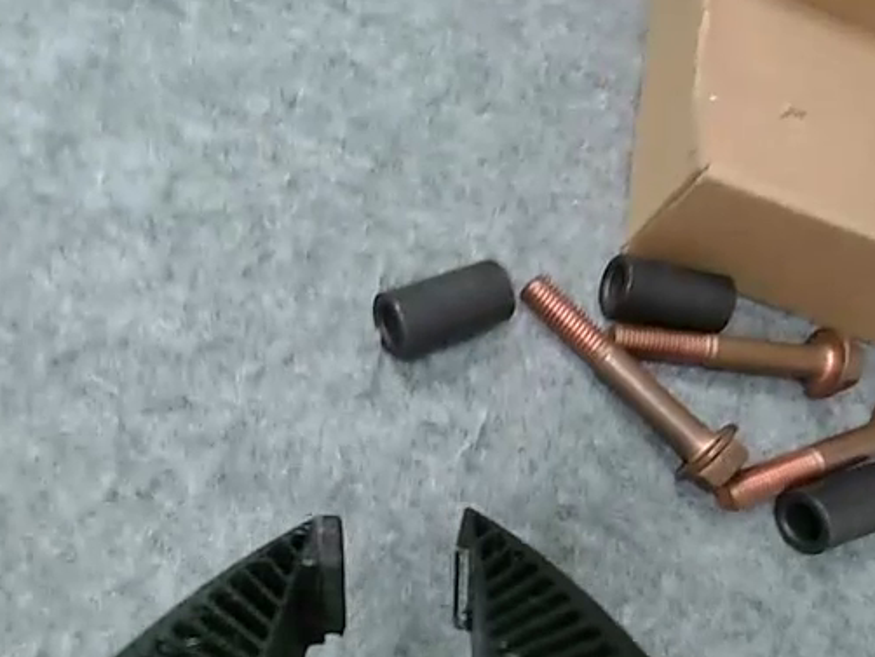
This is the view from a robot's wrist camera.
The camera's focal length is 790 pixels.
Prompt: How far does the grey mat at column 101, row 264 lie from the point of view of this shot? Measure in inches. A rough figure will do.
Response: 9 inches.

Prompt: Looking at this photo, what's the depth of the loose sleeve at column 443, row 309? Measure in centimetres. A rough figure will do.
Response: 21 centimetres.

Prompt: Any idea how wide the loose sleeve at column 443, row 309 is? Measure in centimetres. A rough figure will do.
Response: 2 centimetres.

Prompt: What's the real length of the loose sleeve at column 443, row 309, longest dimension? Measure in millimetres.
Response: 39 millimetres.

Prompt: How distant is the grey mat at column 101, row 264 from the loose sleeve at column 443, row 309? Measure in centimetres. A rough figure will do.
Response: 9 centimetres.

